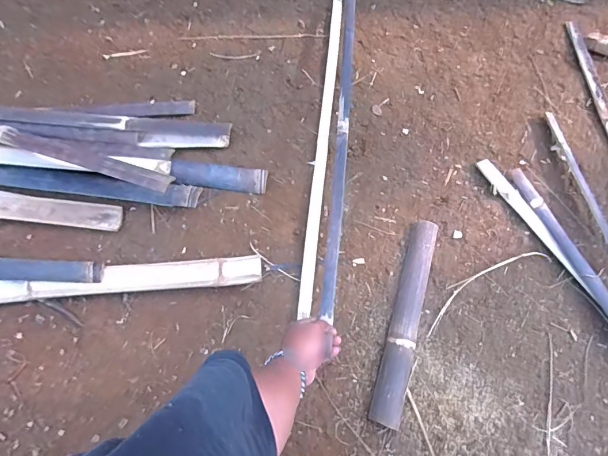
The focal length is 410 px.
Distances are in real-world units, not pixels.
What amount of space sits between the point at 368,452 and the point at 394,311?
251 millimetres

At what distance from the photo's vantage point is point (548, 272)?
2.723ft

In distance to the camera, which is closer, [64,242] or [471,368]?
[471,368]

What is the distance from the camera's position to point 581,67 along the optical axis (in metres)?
1.035

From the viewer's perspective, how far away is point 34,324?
32.09 inches

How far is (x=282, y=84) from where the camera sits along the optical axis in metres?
1.020

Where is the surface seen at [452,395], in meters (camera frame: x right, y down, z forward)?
(0.273, 0.308, 0.735)

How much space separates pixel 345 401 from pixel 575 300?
1.687ft

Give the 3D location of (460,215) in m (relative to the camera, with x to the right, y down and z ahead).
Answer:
(0.344, -0.027, 0.875)

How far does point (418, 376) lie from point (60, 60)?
1.092 meters

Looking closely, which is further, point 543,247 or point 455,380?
point 543,247

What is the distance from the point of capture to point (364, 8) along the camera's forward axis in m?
1.127

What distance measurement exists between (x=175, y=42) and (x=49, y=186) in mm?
469

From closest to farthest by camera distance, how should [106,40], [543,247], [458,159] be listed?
[543,247]
[458,159]
[106,40]

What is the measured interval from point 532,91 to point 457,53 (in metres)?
0.217

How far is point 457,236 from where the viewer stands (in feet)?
2.796

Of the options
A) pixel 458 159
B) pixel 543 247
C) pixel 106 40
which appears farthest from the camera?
pixel 106 40

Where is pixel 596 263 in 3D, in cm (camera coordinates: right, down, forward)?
(62.8, 7.7, 83.8)

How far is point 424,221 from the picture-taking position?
86.1 cm

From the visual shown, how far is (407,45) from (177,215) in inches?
28.97

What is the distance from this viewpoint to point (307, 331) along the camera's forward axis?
600mm

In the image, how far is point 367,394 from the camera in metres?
0.738
